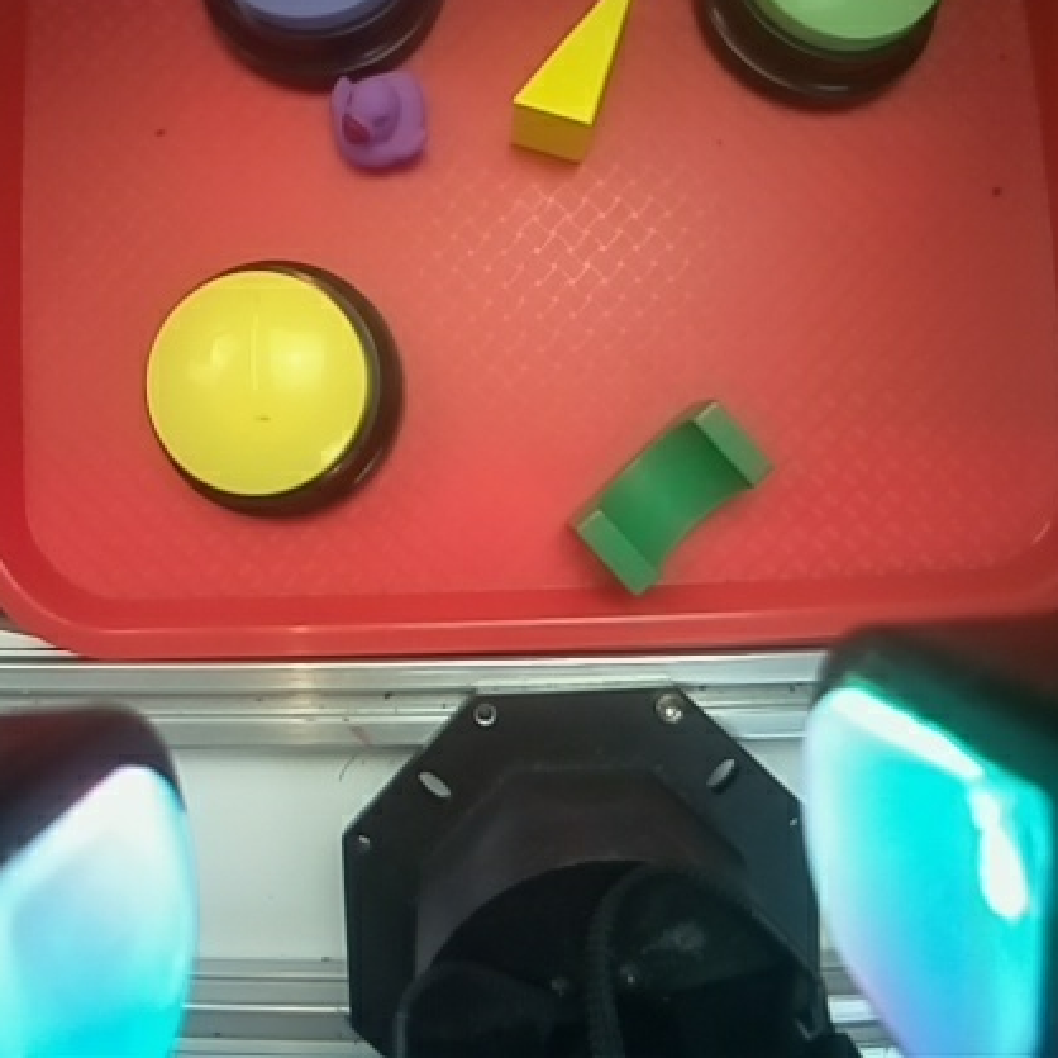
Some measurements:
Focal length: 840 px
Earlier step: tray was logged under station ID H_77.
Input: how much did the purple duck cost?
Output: Can't tell the duck's price from a photo.
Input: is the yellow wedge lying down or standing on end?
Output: lying down
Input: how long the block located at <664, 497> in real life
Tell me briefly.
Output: Around 6.0 cm, longest side.
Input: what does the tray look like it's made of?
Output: red plastic
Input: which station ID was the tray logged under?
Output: The tray was logged under station ID H_77.
